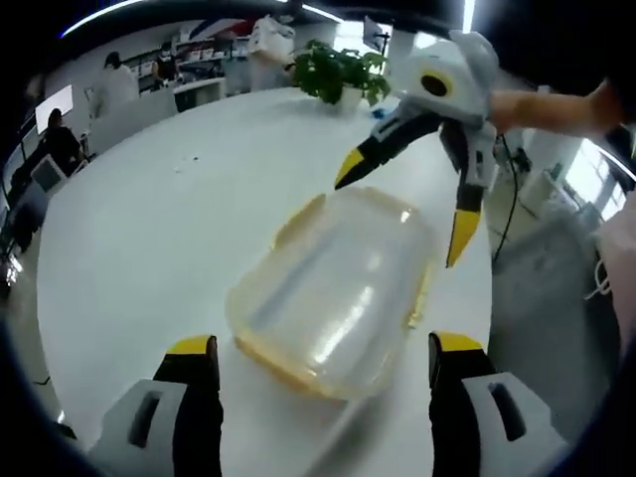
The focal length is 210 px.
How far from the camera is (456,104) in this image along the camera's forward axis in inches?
4.66

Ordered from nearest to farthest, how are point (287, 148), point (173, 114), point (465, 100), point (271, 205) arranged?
point (465, 100) < point (271, 205) < point (287, 148) < point (173, 114)

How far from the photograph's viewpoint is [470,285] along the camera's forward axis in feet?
0.770

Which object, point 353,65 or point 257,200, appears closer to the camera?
point 257,200

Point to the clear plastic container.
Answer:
(334, 287)

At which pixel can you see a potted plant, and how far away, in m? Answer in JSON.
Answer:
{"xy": [337, 71], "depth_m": 0.534}

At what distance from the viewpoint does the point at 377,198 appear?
0.336m

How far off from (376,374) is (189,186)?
1.254 feet

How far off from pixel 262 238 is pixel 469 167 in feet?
0.762

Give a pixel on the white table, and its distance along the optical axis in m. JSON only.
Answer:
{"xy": [149, 220], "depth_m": 0.241}

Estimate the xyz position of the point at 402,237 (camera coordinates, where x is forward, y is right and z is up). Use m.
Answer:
(0.281, 0.110, 0.002)

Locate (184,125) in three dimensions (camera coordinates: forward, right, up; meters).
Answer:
(0.540, -0.491, 0.396)

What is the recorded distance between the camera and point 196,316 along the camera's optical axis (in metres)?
0.170

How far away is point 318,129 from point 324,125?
4.9cm

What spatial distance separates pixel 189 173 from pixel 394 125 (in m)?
0.361

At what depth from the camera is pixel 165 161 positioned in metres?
0.362

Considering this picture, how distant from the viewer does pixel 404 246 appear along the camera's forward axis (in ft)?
0.882

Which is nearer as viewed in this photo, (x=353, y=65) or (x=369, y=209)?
(x=369, y=209)

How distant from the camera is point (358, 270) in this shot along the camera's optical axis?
23.4cm

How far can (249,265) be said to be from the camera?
0.724ft
